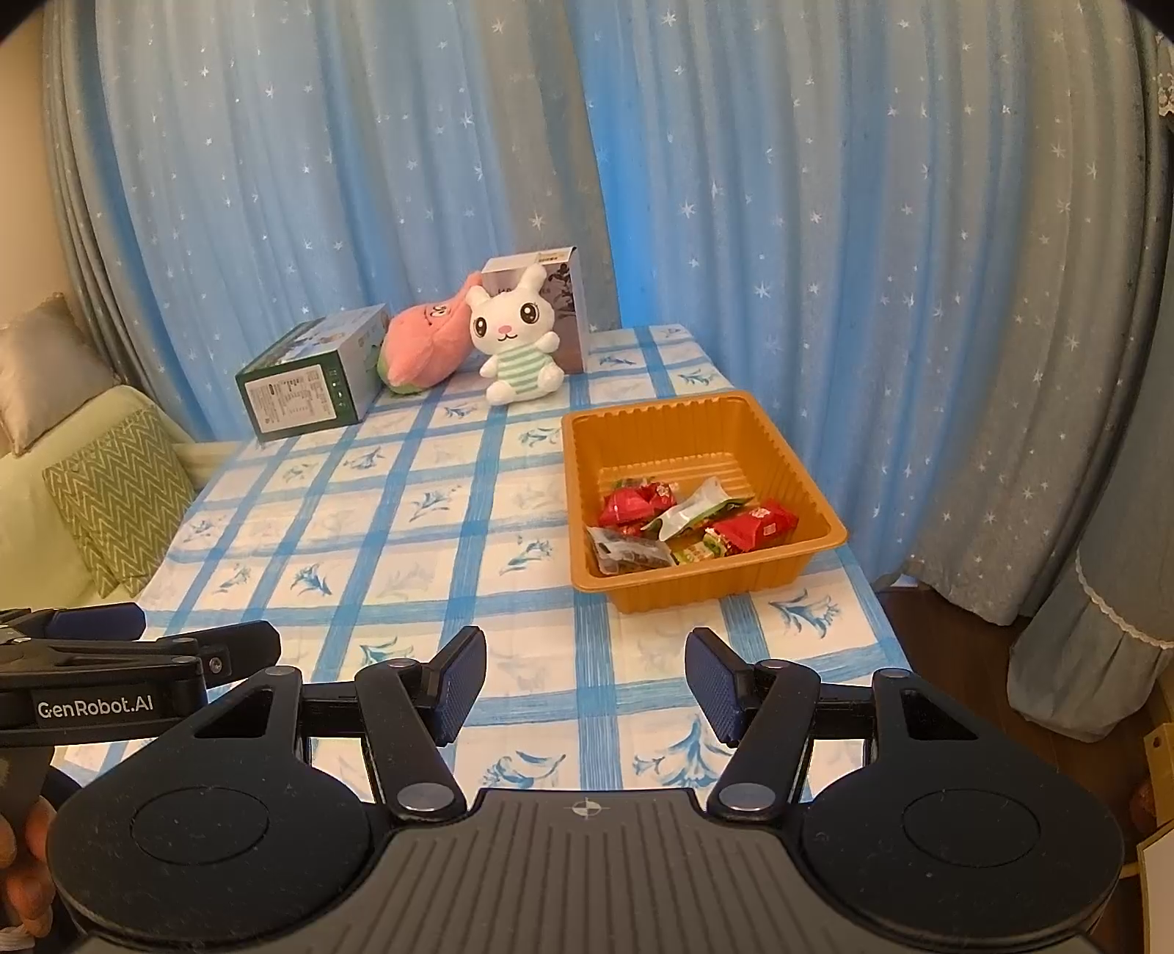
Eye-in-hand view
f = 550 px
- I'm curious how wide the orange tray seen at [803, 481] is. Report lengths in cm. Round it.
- 21 cm
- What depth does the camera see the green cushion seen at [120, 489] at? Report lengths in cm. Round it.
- 102 cm
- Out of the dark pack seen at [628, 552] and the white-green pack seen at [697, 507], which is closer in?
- the dark pack
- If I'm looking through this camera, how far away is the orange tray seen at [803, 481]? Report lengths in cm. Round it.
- 45 cm
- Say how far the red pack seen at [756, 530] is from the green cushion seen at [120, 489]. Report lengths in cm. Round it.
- 143 cm
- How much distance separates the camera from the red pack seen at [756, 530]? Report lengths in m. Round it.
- 0.44 m
